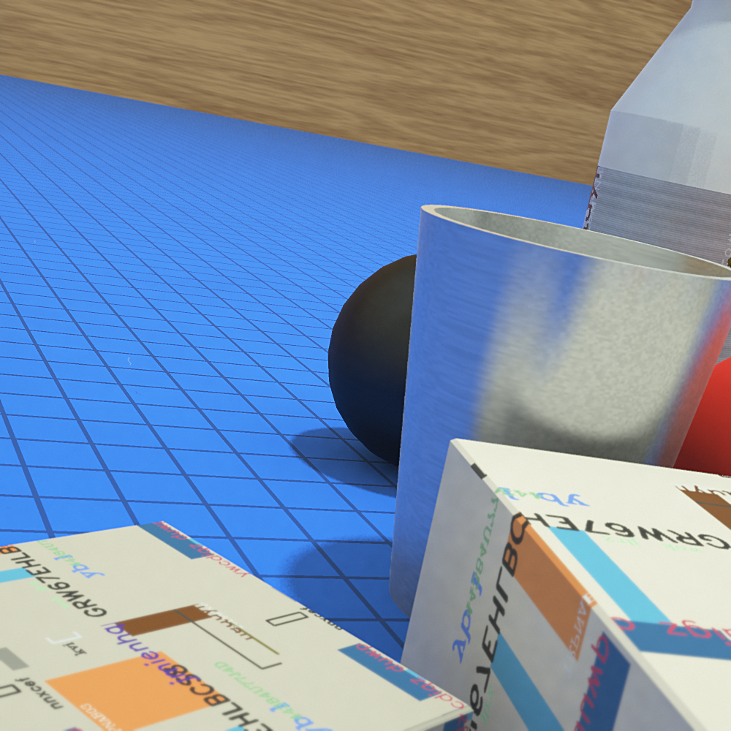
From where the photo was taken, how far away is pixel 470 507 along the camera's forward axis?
0.22 metres

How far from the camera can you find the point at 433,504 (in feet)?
0.89

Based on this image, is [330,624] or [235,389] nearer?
[330,624]

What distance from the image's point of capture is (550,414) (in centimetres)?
25.3

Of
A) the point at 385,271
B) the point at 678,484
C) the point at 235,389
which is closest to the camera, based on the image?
the point at 678,484

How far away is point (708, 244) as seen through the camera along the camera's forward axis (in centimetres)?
36.8

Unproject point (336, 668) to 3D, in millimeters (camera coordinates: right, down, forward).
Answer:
(-5, 47, 189)

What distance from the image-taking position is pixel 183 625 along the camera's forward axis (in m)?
0.19

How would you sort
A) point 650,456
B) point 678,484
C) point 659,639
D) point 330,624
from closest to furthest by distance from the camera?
point 659,639 < point 330,624 < point 678,484 < point 650,456

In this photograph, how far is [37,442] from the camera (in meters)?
0.35

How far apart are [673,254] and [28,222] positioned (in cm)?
53.1

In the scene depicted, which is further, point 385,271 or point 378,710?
point 385,271

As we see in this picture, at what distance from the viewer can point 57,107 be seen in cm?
197.9

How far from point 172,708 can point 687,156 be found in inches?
10.11

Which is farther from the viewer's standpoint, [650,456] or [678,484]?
[650,456]

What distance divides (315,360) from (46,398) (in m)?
0.16

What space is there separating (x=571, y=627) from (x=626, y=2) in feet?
11.38

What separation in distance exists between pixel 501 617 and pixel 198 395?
250 mm

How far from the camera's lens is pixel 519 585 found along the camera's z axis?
0.20 meters

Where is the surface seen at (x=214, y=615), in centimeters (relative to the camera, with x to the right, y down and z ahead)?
(-2.5, 4.1, 19.9)

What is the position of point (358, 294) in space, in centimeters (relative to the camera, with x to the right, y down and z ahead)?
(-0.2, -2.2, 38.2)

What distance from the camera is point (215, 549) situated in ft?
0.98

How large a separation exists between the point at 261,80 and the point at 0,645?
117.64 inches
